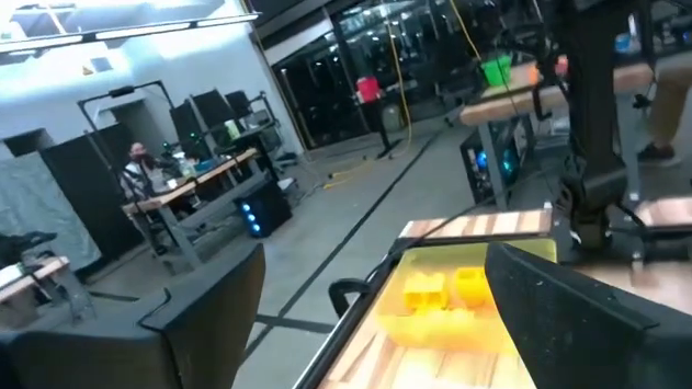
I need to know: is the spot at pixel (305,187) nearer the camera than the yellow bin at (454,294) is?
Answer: no
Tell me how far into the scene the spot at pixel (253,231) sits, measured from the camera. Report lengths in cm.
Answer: It's about 383.1 cm away.
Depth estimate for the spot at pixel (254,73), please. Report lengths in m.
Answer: Approximately 5.502 m.
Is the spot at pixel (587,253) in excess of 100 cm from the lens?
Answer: no
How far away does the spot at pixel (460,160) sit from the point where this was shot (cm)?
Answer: Somewhere near 358.4 cm.
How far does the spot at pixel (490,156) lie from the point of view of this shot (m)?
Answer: Somewhere near 1.849 m.
